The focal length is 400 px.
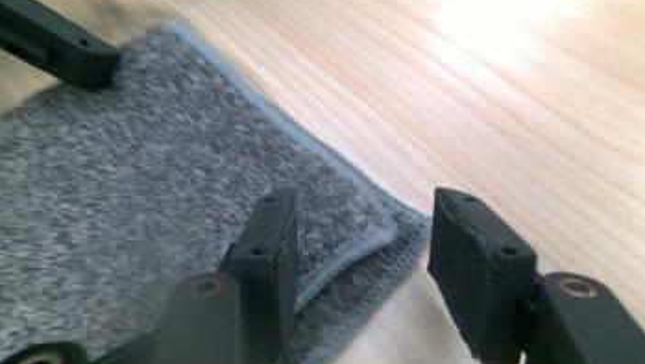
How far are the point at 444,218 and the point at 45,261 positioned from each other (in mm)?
106

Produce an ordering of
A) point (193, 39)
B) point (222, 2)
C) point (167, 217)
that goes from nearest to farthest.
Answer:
point (167, 217) < point (193, 39) < point (222, 2)

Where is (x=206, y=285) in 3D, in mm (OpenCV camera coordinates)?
(-20, 17, 68)

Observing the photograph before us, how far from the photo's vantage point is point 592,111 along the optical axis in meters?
0.153

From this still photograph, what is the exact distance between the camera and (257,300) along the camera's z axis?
2.81 inches

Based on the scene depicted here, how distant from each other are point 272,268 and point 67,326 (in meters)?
0.061

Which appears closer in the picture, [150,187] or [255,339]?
[255,339]

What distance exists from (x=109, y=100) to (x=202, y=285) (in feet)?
0.421

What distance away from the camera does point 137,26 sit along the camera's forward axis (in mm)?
201

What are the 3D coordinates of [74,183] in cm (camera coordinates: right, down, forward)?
(-8.1, 0.1, 13.3)

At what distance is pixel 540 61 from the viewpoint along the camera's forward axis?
17.0cm

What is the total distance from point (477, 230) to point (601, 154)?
9.8 centimetres

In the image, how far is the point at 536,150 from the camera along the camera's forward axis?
0.145 metres

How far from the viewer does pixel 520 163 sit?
0.468 ft

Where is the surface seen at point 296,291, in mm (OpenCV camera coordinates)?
(-7, 28, 101)

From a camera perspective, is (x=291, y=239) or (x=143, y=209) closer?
(x=291, y=239)

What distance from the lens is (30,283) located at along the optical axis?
104mm

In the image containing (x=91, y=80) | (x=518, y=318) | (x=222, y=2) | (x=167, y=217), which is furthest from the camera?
(x=222, y=2)

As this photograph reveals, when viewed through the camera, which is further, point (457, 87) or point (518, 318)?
point (457, 87)

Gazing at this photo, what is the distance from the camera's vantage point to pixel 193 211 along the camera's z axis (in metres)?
0.122

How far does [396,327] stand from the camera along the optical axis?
4.50 inches

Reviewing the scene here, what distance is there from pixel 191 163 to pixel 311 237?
0.179 feet

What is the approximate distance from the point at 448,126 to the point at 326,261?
0.265 feet
